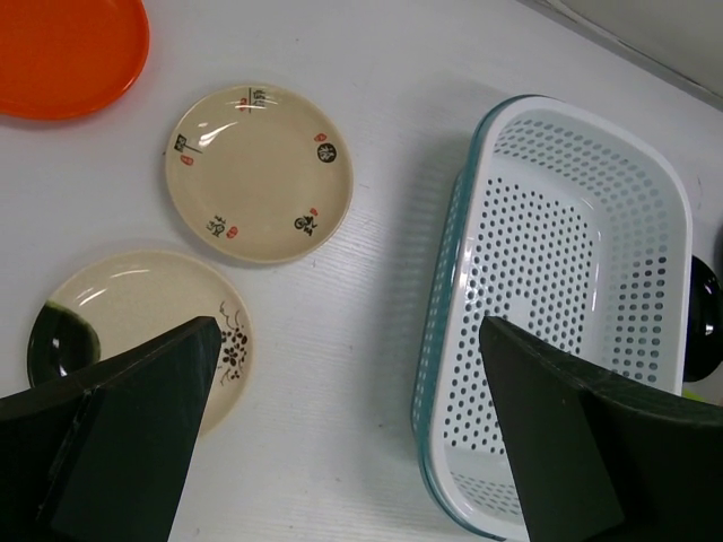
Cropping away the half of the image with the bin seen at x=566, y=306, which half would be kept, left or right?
Left
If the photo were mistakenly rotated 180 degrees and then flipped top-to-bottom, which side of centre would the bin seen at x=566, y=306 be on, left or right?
Left
